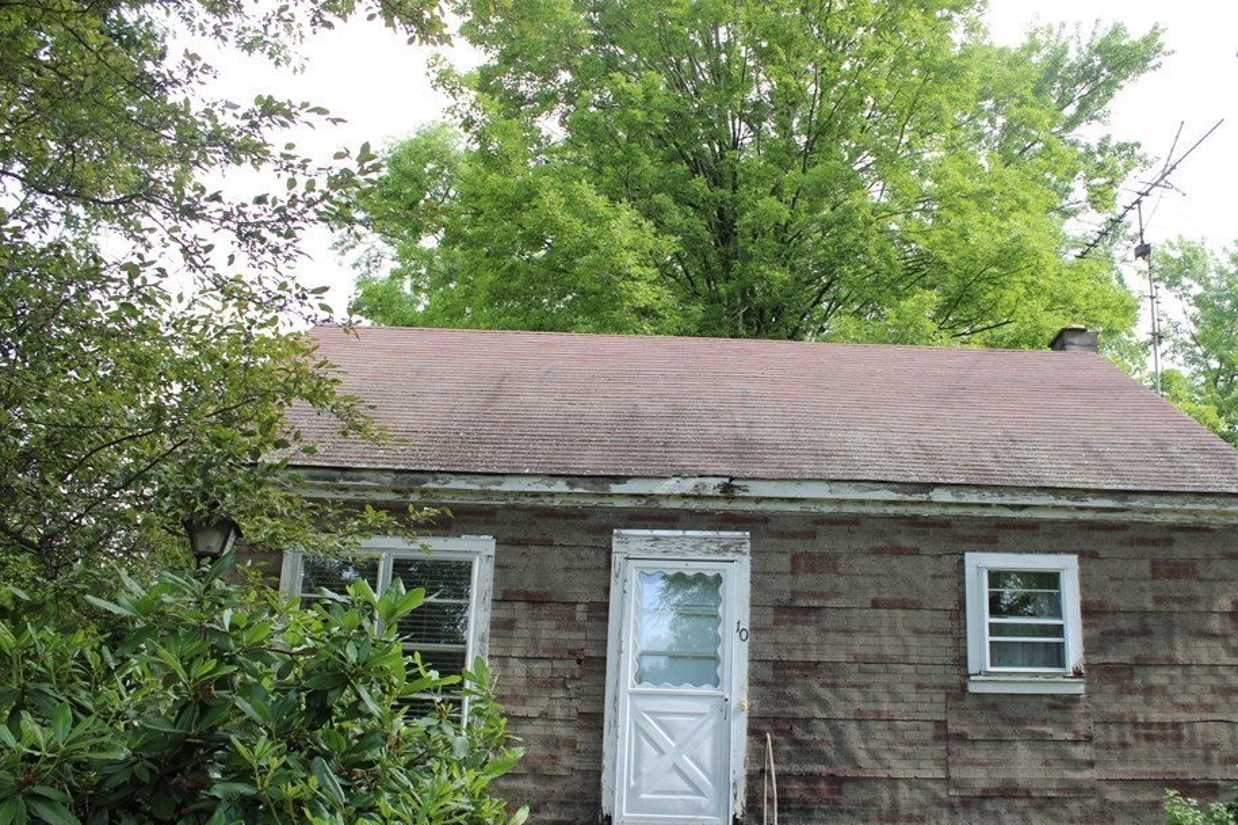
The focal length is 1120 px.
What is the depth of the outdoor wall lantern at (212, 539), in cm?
669.5
